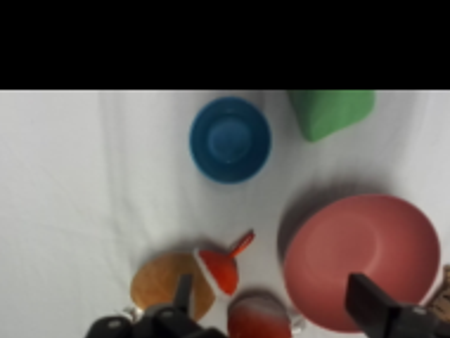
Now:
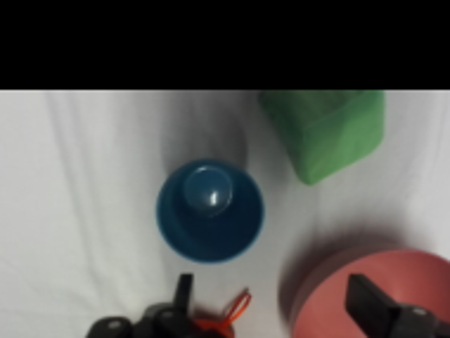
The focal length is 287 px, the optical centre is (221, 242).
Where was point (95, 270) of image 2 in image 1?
[129, 199]
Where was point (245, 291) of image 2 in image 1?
[250, 232]
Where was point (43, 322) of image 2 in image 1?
[80, 241]
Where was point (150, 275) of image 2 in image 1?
[173, 208]
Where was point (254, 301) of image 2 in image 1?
[256, 239]
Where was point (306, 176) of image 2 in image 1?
[309, 132]
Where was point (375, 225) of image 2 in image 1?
[364, 184]
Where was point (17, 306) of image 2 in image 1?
[62, 224]
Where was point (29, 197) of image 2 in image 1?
[85, 131]
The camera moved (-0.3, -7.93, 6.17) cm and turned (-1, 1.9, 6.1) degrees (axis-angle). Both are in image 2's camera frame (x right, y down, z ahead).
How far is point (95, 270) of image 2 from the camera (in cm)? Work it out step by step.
Match in image 1: (129, 199)
Lens distortion: small
Corrected for the turn = (129, 199) rotated by (1, -1.9, -6.1) degrees = (114, 204)
Shift in y = 204 - 270 = -66 px
Pixels from centre = 204 - 242 = -38 px
Depth = (focal length * move down - pixels from centre * move ahead) / shift = (287 * (-7.93) - (-38) * 6.17) / (-66) = (-2275.91 - (-234.46)) / (-66) = -2041.45 / (-66) = 30.9 cm
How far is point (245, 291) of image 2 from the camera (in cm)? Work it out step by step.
Match in image 1: (250, 232)
Lens distortion: small
Corrected for the turn = (250, 232) rotated by (1, -1.9, -6.1) degrees = (239, 225)
Shift in y = 225 - 291 = -66 px
Pixels from centre = 225 - 242 = -17 px
Depth = (focal length * move down - pixels from centre * move ahead) / shift = (287 * (-7.93) - (-17) * 6.17) / (-66) = (-2275.91 - (-104.89)) / (-66) = -2171.02 / (-66) = 32.9 cm
